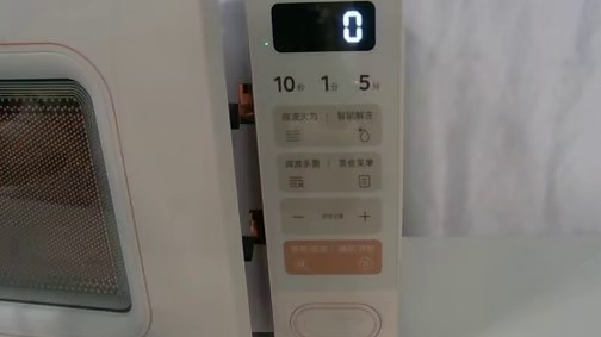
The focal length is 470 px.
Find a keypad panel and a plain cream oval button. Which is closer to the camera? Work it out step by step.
Keypad panel: at (326, 161), depth: about 26.0 cm
Plain cream oval button: at (335, 324), depth: about 29.7 cm
Depths: 26.0 < 29.7
Closer to the camera: keypad panel
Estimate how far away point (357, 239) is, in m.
0.276
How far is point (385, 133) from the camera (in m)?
0.255
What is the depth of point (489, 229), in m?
0.609
